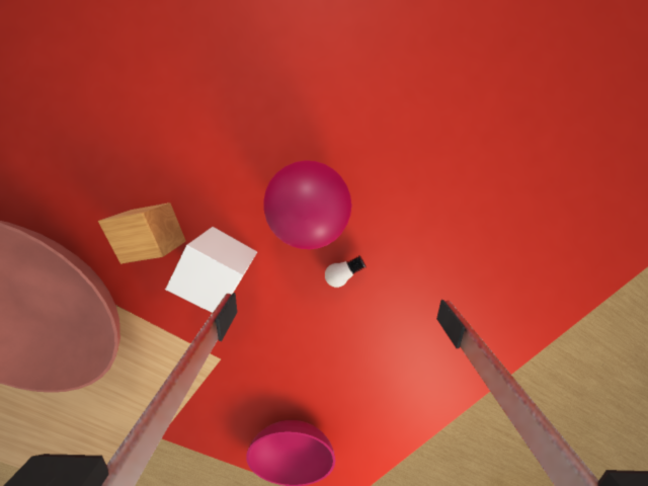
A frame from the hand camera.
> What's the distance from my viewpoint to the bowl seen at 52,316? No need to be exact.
0.27 meters
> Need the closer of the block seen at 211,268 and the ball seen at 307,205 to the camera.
the ball
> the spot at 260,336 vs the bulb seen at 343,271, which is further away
the spot at 260,336
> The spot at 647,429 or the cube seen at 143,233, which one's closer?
the cube seen at 143,233
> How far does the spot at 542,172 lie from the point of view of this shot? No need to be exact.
0.21 meters
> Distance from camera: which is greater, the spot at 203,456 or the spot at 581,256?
the spot at 203,456
